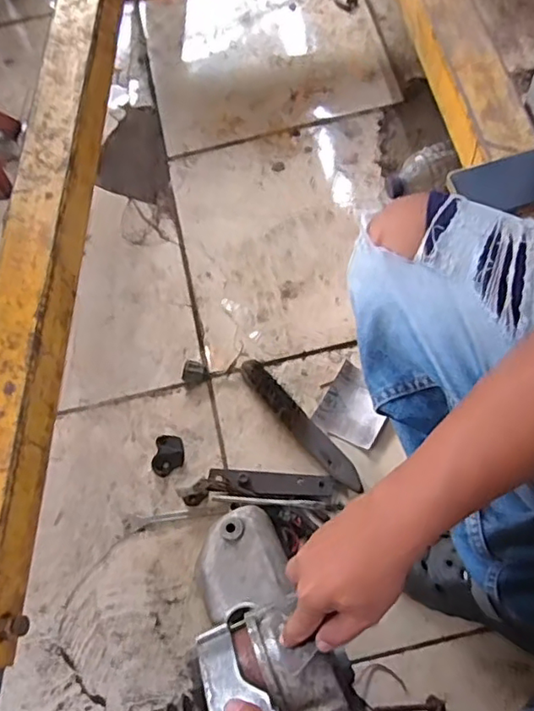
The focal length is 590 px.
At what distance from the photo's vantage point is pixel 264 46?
3.666 ft

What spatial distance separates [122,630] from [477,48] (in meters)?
0.880

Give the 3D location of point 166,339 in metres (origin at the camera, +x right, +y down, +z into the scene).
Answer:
(-0.142, -0.018, 0.868)

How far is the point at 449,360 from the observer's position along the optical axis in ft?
1.451

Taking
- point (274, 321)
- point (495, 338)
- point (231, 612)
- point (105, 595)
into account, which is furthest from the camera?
point (274, 321)

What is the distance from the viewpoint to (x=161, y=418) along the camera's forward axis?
2.702ft

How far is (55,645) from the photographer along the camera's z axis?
0.693 metres

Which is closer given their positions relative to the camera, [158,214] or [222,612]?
[222,612]

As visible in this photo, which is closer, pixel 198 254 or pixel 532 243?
pixel 532 243

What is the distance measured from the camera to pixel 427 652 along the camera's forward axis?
642 mm

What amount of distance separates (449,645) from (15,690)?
512 millimetres

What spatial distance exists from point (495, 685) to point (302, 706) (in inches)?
11.95

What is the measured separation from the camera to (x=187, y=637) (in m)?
0.686

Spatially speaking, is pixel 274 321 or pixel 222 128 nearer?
pixel 274 321

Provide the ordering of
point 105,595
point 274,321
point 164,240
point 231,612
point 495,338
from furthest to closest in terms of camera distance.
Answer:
point 164,240 > point 274,321 > point 105,595 > point 231,612 > point 495,338

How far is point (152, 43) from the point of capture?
1157 millimetres

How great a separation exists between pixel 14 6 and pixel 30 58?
0.402 feet

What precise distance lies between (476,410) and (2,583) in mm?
496

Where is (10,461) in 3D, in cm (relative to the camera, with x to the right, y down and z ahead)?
(-27.0, 11.6, 63.7)

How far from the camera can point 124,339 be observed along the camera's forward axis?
90.8cm

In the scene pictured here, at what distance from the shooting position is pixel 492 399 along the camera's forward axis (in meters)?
0.344

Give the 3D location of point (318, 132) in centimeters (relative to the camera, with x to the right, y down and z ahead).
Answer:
(8.8, -35.7, 101.8)

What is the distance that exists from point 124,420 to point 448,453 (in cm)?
56.3
